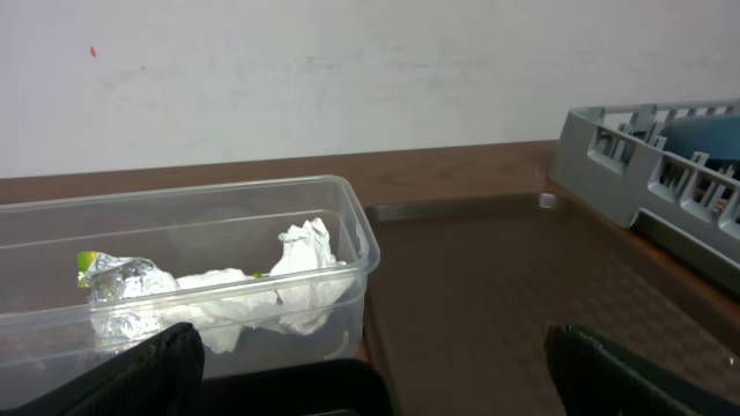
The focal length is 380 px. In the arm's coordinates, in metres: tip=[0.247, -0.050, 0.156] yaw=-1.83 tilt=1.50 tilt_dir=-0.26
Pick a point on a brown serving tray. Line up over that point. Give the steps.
Brown serving tray: pixel (504, 266)
Spot straight below the gripper: below the image
Gap right in the image ~ 0.143 m
Gap up in the image ~ 0.240 m
Image right, in the arm's axes = (cos(yaw), sin(yaw)) = (cos(-1.83), sin(-1.83)) = (-0.256, -0.967)
Image up, in the arm's axes = (-sin(yaw), cos(yaw)) = (0.967, -0.256)
Move = gap right * image right + gap up * image up = 0.143 * (-0.256, -0.967) + 0.240 * (0.967, -0.256) = (0.195, -0.200) m
New position = tip + move = (0.247, -0.050) + (0.195, -0.200) = (0.442, -0.250) m
Distance to move = sqrt(0.195**2 + (-0.200)**2) = 0.279 m
Lined up before the move (within 0.02 m)? 0.279 >= 0.02, so no
